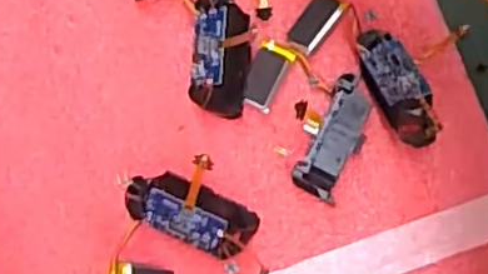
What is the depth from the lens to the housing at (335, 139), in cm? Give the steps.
Edges: (362, 83), (307, 193)
Physical span across the view ≈ 5.3 cm
Span in pixels = √((362 − 307)² + (193 − 83)²) = 123 px
Focal length ≈ 770 px
Distance from the camera = focal length × physical span ÷ span in pixels = 770 × 5.3 ÷ 123 = 33.2 cm
